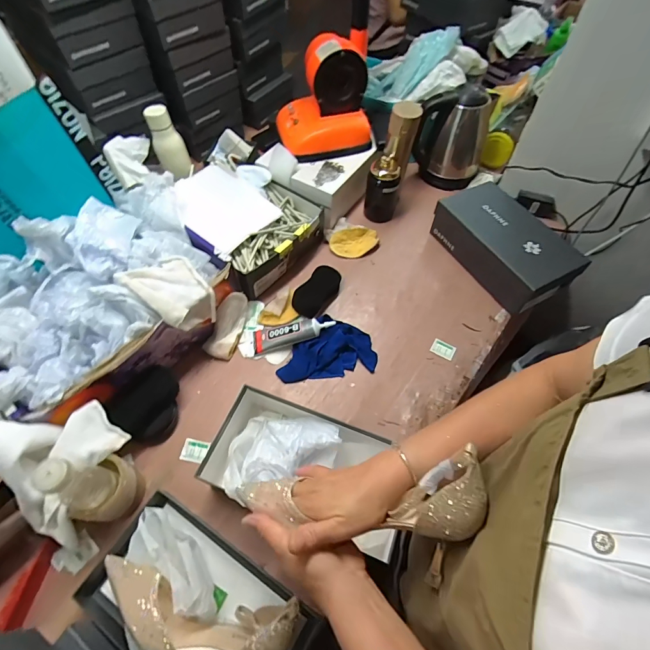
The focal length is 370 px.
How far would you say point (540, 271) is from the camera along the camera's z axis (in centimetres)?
71.5

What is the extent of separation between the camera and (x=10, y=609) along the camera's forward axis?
1.663ft

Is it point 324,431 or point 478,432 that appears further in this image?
point 324,431

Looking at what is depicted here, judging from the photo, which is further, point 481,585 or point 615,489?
point 481,585

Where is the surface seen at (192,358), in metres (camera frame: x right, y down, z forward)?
(-0.258, 0.065, 0.711)

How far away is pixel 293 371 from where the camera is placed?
71.1 centimetres

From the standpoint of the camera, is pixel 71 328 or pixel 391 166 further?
pixel 391 166

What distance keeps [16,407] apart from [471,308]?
0.82m

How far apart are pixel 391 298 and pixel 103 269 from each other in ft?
1.85

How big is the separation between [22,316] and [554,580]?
74.2cm

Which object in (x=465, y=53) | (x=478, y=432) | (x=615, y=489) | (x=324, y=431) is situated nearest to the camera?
(x=615, y=489)

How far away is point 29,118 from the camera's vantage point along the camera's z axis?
1.872 ft

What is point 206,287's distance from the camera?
64.0cm

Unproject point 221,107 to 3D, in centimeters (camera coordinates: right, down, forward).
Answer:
(-27.6, -57.7, 97.1)

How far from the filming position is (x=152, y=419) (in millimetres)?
623

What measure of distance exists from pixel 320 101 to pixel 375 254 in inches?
14.26

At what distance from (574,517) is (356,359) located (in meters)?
0.50

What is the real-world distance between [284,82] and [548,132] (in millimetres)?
728

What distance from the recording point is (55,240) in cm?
60.3

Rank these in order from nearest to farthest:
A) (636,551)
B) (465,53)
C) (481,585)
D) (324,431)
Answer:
(636,551) < (481,585) < (324,431) < (465,53)

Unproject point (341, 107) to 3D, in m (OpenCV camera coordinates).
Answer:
(0.039, -0.502, 0.843)

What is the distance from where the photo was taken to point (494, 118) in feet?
3.46

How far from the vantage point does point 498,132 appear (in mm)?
980
